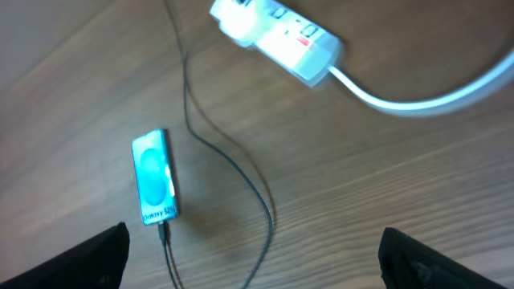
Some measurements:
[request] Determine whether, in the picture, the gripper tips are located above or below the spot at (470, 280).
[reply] above
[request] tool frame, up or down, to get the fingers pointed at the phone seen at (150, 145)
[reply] down
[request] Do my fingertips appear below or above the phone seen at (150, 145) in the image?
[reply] below
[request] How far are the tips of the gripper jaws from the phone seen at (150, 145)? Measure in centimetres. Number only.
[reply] 37.4
